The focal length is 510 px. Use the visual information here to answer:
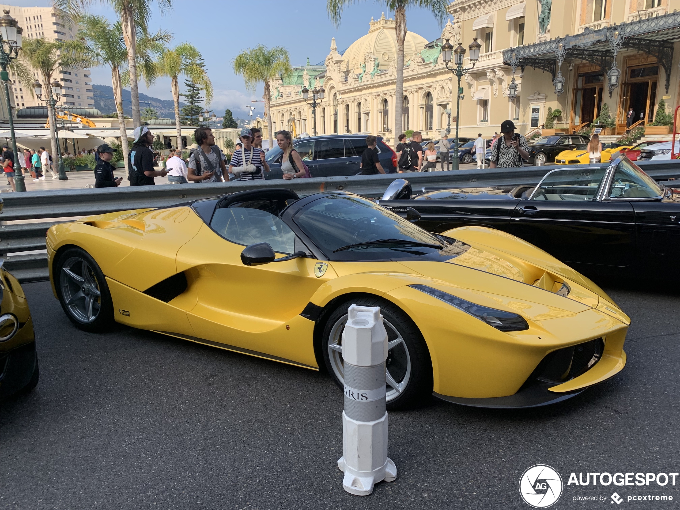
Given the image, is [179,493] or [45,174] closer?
[179,493]

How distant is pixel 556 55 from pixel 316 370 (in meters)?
34.7

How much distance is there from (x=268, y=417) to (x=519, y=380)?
134 cm

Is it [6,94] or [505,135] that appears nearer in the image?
[505,135]

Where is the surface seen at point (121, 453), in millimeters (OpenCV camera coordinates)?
(-1075, 975, 2521)

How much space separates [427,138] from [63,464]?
56.8 m

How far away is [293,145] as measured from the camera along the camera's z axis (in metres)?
11.0

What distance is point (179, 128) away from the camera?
152 ft

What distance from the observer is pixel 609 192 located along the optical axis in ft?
16.1

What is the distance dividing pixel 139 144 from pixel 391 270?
5493mm

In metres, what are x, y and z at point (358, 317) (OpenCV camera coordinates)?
(0.08, 0.26, 2.10)

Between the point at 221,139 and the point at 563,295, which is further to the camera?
the point at 221,139

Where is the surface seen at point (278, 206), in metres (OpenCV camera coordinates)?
(-0.44, -0.35, 3.66)

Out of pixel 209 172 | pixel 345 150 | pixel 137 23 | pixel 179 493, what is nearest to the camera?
pixel 179 493

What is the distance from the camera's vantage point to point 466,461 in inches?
93.0

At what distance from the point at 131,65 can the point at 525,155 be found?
69.3ft

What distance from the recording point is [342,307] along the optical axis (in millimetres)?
2854

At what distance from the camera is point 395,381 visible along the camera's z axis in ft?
9.11

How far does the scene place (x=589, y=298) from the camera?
10.1ft

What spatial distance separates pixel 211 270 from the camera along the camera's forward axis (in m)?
3.48

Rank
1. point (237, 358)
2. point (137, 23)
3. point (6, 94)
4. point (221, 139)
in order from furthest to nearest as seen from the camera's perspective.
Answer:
point (221, 139)
point (137, 23)
point (6, 94)
point (237, 358)

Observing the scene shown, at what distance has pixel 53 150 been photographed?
32375 mm

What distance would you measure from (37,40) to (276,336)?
147ft
